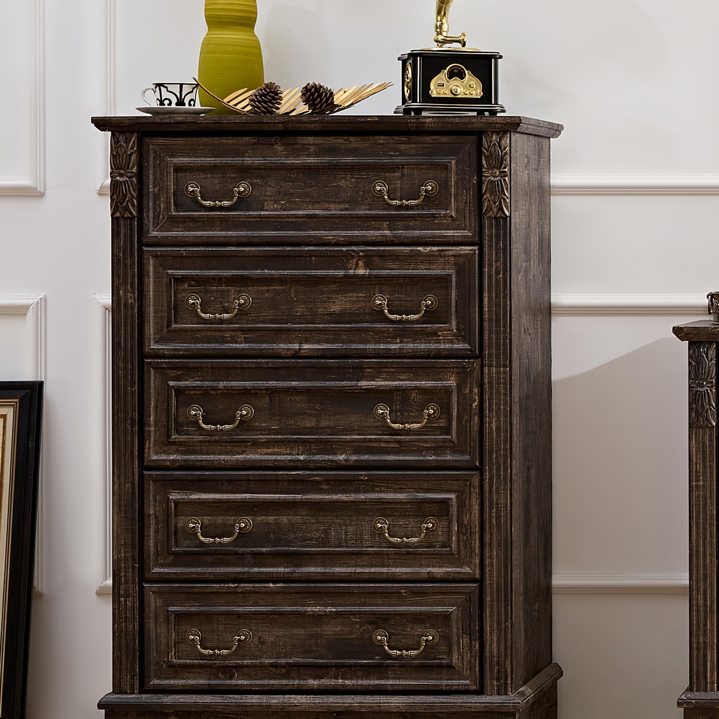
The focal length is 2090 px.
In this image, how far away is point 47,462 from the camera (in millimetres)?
5242

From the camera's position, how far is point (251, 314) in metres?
4.34

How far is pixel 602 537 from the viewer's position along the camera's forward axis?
5.16 metres

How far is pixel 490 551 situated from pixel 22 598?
1282 millimetres

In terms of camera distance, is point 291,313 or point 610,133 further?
point 610,133

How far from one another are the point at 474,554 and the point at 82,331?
1.38 m

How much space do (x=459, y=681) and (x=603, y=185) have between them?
4.51 ft

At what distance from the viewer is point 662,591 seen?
5132mm

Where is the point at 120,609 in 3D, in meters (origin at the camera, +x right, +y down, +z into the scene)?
(-0.50, 0.52, 4.37)

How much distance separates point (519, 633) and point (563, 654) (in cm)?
74

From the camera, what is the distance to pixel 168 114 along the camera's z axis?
4.38 meters

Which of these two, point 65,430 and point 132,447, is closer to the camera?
point 132,447

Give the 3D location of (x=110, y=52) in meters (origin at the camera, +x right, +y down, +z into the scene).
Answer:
(-0.61, -0.76, 5.14)

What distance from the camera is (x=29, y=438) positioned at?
5.11 meters

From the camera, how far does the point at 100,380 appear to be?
17.2 ft

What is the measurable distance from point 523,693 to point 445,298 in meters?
0.86

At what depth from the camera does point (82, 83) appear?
17.0ft

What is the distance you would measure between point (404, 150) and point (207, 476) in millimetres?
792

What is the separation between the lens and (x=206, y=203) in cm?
432

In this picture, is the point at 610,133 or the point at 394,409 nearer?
the point at 394,409

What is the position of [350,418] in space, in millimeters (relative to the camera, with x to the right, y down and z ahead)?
(-18, 123, 4353)
